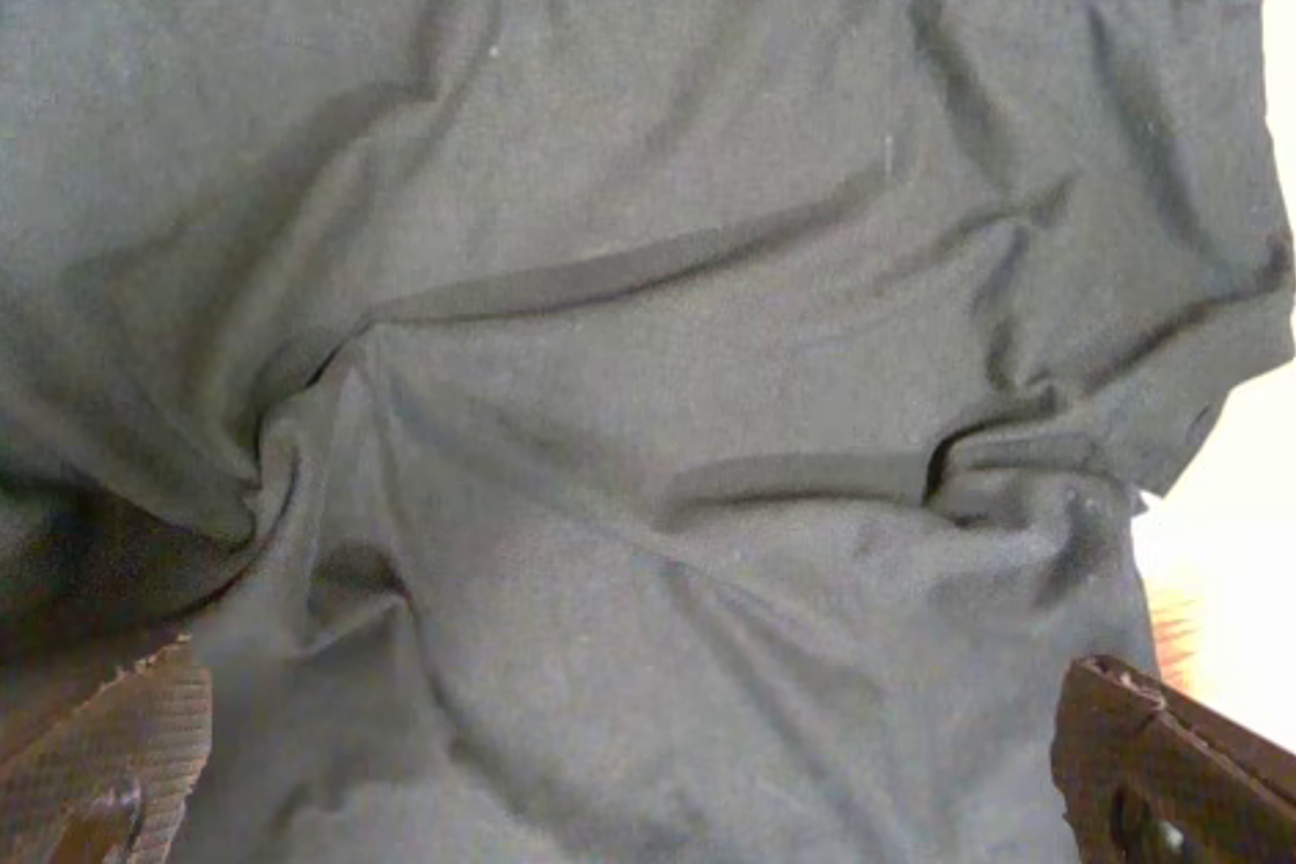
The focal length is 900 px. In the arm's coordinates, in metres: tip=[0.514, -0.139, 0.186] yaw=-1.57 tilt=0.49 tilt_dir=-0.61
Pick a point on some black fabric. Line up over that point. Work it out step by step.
Black fabric: at (557, 290)
Going straight down, the gripper lands at: (451, 445)
Error right in the image ≈ 0.033 m
Error up in the image ≈ 0.048 m
Image right, in the arm's axes = (cos(yaw), sin(yaw)) = (cos(-1.57), sin(-1.57)) = (0.001, -1.000)
Image up, in the arm's axes = (-sin(yaw), cos(yaw)) = (1.000, 0.001)
Move = error right × image right + error up × image up = 0.033 × (0.001, -1.000) + 0.048 × (1.000, 0.001) = (0.048, -0.033) m
Goal = tip + move = (0.514, -0.139) + (0.048, -0.033) = (0.562, -0.172) m
Length of the move = √(0.048² + (-0.033)²) = 0.058 m
Already lined up (within 0.02 m)? 0.058 ≥ 0.02, so no
